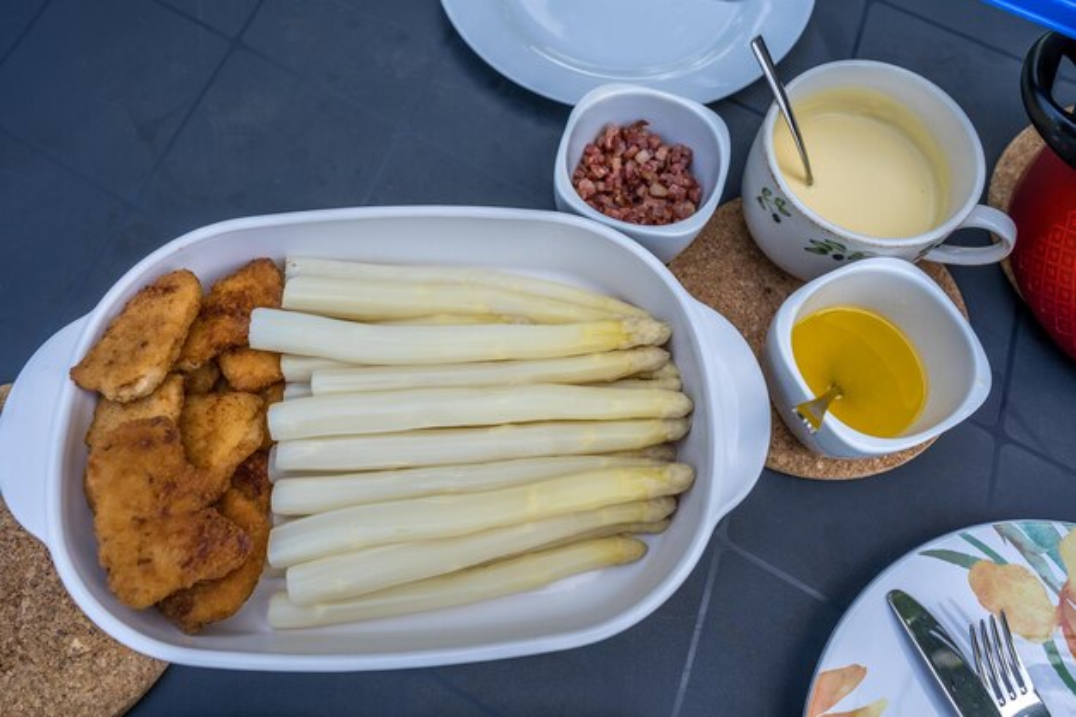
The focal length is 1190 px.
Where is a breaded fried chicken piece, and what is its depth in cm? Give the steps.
Position in the image: (157, 514)
Opposite edges: (117, 427), (188, 587)
Apparent size = sqrt((188 - 117)^2 + (587 - 427)^2) = 175 px
Actual size ≈ 8.6 cm
Depth = focal length * actual size / apparent size = 1190 * 8.6 / 175 = 58.5 cm
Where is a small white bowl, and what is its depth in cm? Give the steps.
Position in the image: (917, 325)
Opposite edges: (764, 355), (985, 355)
Apparent size = 985 - 764 = 221 px
Actual size ≈ 11.6 cm
Depth = focal length * actual size / apparent size = 1190 * 11.6 / 221 = 62.5 cm
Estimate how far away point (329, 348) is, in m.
0.635
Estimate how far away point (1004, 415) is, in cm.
70.1
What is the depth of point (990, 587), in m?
0.626
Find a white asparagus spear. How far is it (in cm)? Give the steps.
Position in the image: (468, 511)
Opposite edges: (269, 545), (691, 473)
Apparent size = sqrt((691 - 269)^2 + (545 - 473)^2) = 428 px
Actual size ≈ 22.0 cm
Depth = focal length * actual size / apparent size = 1190 * 22.0 / 428 = 61.2 cm
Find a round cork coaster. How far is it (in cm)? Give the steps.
Position in the image: (751, 313)
Opposite edges: (707, 224), (868, 475)
Apparent size = sqrt((868 - 707)^2 + (475 - 224)^2) = 298 px
Actual size ≈ 17.6 cm
Depth = focal length * actual size / apparent size = 1190 * 17.6 / 298 = 70.3 cm
